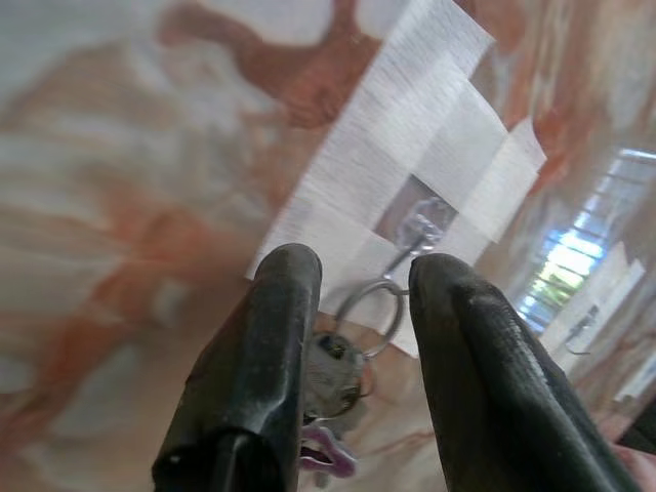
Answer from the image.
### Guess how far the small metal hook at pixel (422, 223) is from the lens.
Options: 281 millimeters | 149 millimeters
149 millimeters

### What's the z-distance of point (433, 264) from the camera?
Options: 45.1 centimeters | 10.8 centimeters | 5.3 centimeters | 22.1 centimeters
10.8 centimeters

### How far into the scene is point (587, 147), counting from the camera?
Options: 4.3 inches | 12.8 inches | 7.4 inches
7.4 inches

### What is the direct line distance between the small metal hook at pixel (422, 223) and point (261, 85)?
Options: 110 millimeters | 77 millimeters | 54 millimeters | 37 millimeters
77 millimeters

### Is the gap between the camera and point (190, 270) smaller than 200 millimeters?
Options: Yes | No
Yes

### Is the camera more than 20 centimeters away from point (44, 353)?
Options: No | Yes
No

